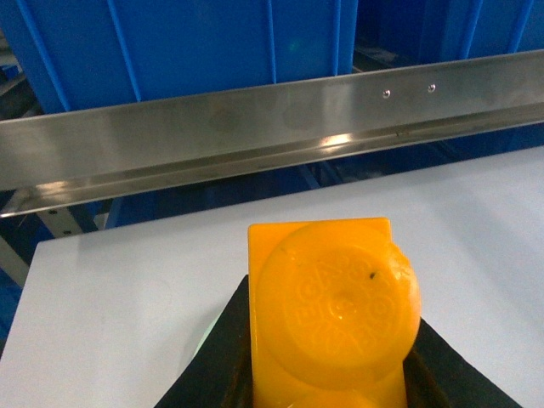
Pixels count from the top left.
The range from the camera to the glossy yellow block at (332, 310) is 2.4 inches.
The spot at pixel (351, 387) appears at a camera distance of 2.5 inches.
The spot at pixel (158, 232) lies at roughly 17.8 inches from the camera.
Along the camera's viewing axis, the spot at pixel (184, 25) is 11.8 inches out.
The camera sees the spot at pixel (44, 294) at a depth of 15.4 inches.
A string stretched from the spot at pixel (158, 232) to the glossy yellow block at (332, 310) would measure 16.7 inches.
